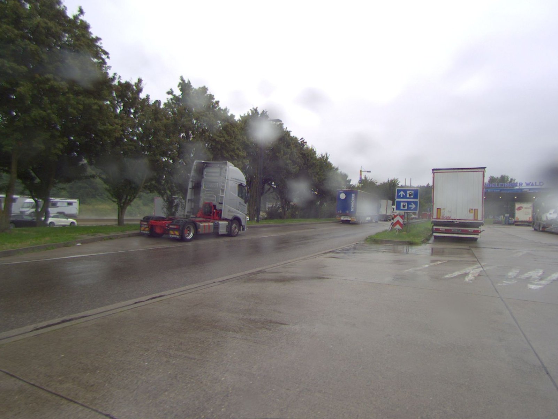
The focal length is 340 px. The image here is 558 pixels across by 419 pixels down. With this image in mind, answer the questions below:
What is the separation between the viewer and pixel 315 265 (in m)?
9.08

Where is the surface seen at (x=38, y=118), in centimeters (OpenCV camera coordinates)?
(-896, -326, 1261)

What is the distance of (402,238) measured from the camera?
58.0 ft

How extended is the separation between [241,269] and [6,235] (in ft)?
29.8

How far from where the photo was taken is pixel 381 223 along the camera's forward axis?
808 inches

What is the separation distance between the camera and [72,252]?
1036cm

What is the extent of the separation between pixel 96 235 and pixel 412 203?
1903 cm

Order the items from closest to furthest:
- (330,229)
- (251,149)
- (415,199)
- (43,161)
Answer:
1. (43,161)
2. (415,199)
3. (251,149)
4. (330,229)

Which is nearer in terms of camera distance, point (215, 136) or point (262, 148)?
point (215, 136)

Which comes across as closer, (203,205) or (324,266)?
(324,266)

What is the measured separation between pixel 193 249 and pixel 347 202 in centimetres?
2887

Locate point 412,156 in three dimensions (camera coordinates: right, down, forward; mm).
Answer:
(7665, -2912, 20045)

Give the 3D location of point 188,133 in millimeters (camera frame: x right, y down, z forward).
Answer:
(-5494, -4387, 20633)

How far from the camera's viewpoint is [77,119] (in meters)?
14.5

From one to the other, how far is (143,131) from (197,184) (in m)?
4.05

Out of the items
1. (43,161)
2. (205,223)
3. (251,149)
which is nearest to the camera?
(205,223)

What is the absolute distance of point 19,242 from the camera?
412 inches

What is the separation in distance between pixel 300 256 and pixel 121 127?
11501 millimetres

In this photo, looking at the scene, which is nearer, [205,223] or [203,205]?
[205,223]

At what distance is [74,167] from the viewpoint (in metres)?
17.0

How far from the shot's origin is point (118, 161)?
20105 millimetres

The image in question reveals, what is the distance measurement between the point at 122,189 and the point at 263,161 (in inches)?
577

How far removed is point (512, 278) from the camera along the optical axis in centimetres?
784
